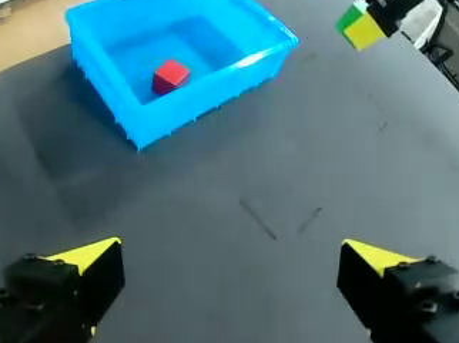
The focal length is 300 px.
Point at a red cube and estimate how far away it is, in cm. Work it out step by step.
Location: (171, 76)
Opposite edges: (155, 92), (182, 64)
Size in pixels = sqrt((182 - 155)^2 + (92 - 64)^2) = 39 px
Real size ≈ 4.2 cm
Distance = focal length * real size / size in pixels = 300 * 4.2 / 39 = 32.3 cm
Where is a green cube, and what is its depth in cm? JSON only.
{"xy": [359, 26], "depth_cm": 21.2}
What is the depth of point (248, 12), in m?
0.375
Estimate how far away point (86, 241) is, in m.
0.222
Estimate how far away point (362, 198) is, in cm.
33.4
